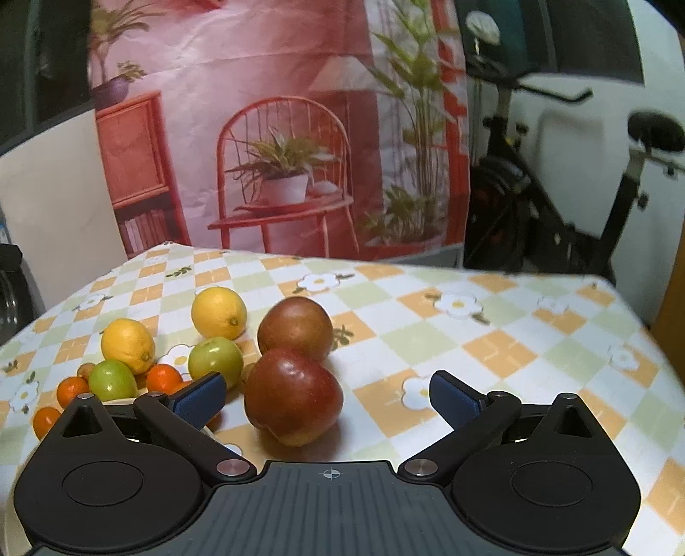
### To centre the round yellow lemon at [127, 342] in the shot, which way should the camera pan, right or left?
Left

### Nudging the round yellow lemon so it sits nearer the image's vertical centre line means moving it which way, right or left?
Right

